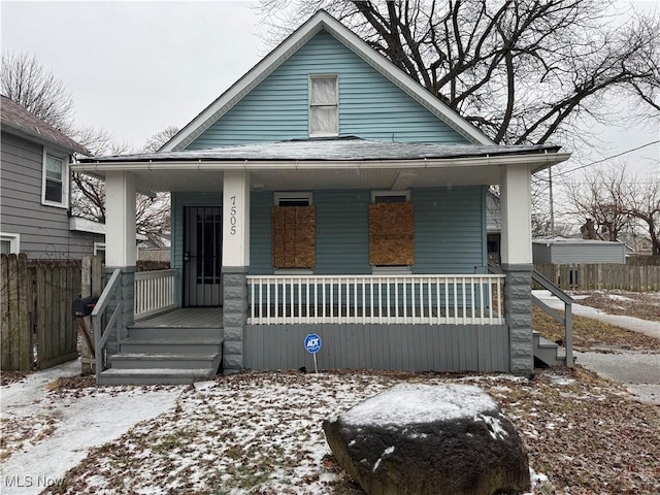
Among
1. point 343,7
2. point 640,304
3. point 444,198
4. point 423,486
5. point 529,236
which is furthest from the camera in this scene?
point 343,7

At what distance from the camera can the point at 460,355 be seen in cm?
580

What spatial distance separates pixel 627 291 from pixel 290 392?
64.0ft

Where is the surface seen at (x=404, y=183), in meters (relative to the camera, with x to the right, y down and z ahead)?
(1.29, -1.11, 7.16)

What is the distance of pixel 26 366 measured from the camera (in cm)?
576

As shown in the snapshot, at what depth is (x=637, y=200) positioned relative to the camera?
86.3 feet

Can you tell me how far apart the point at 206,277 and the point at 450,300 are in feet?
15.9

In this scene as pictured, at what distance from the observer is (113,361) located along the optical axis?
5.57 meters

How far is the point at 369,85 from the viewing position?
332 inches

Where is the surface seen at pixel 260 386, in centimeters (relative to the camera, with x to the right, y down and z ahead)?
(-86, 172, 513)

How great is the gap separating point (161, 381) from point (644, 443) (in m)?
5.16

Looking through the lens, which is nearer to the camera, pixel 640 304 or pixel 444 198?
pixel 444 198

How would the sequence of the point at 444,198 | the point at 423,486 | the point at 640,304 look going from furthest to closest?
the point at 640,304 > the point at 444,198 > the point at 423,486

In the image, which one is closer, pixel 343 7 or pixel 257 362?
pixel 257 362

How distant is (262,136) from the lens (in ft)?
27.6

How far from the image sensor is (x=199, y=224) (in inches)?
330

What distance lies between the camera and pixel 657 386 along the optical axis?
5391mm

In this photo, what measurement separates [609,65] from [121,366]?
58.9 ft

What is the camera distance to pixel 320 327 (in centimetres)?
589

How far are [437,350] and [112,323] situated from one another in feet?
14.7

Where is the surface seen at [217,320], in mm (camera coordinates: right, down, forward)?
(-1829, 1177, 6723)

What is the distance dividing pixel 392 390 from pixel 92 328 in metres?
4.42

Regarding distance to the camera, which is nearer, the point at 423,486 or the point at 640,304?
the point at 423,486
